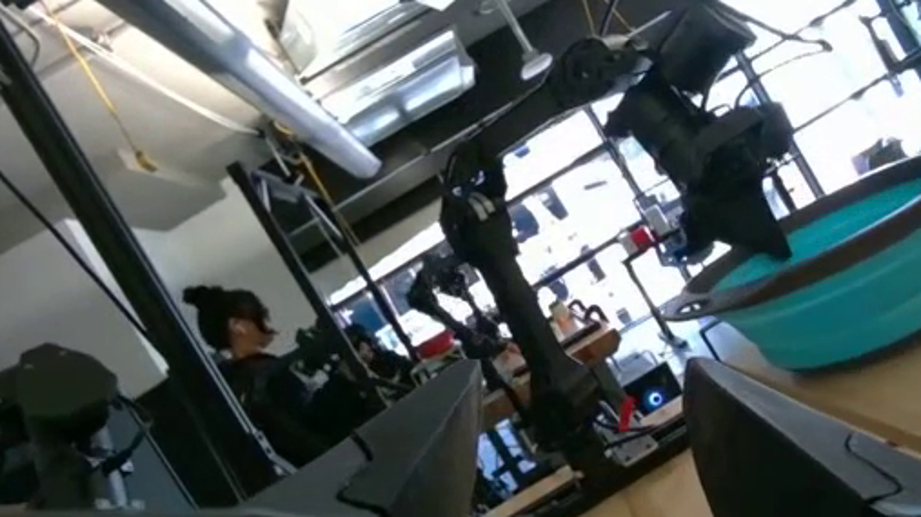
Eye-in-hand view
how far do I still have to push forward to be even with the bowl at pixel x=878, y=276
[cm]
20.4

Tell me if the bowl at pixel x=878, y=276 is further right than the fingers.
Yes

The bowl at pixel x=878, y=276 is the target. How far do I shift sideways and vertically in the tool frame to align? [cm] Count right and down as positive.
17.2, 4.9

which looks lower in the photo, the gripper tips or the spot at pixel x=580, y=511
The spot at pixel x=580, y=511

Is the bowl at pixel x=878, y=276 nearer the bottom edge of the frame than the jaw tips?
No

